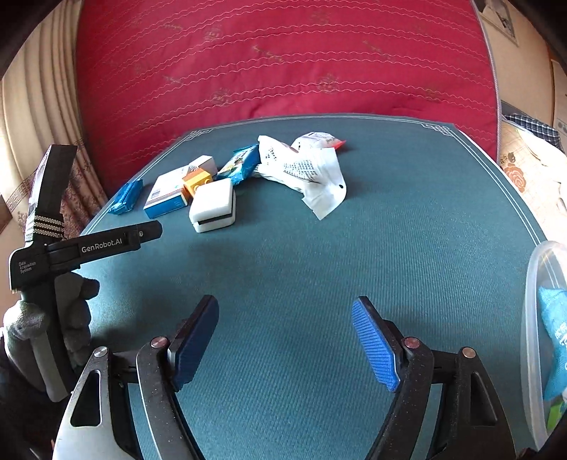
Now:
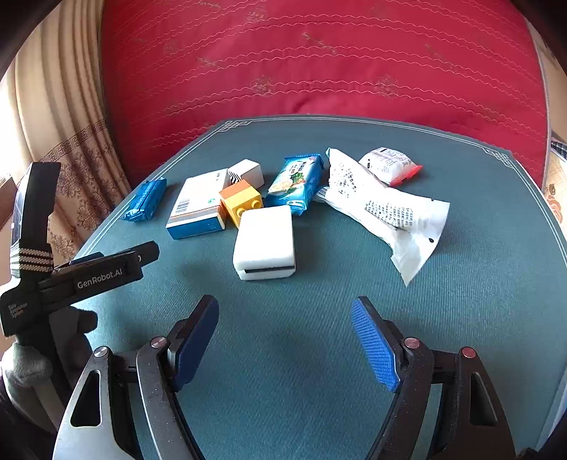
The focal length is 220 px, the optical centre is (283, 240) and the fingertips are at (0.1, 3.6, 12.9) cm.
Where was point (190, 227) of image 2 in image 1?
[161, 206]
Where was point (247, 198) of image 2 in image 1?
[201, 178]
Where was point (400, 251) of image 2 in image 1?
[311, 194]
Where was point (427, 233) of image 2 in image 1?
[336, 181]
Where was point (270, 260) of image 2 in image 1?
[214, 210]
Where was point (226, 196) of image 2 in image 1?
[187, 179]
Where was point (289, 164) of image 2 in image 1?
[235, 154]
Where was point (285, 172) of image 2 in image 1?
[231, 160]
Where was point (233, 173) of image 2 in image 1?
[193, 166]
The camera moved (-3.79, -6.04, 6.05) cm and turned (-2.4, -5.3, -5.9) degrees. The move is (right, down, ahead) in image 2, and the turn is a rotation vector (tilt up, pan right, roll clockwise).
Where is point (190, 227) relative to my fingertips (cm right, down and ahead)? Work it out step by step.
Same point in image 1: (161, 206)
Lens distortion: too large to triangulate
Depth by eye ~ 21.8 cm
Right of the camera ~ -9.9 cm
Down from the camera ~ -1.4 cm
Offset = (right, down, depth) - fingertips = (-9.9, -1.4, 21.8) - (0.1, 3.6, 12.9) = (-10.0, -5.0, 8.9) cm
Between the fingers? no
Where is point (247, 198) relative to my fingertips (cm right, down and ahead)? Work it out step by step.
Same point in image 1: (201, 178)
Lens distortion: too large to triangulate
Depth by eye ~ 20.4 cm
Right of the camera = (x - centre x) * depth / focal length = (247 - 283) * 20.4 / 220 = -3.3 cm
Down from the camera = (y - centre y) * depth / focal length = (198 - 240) * 20.4 / 220 = -3.9 cm
Offset = (right, down, depth) - fingertips = (-3.3, -3.9, 20.4) - (0.1, 3.6, 12.9) = (-3.4, -7.5, 7.5) cm
Between the fingers? no
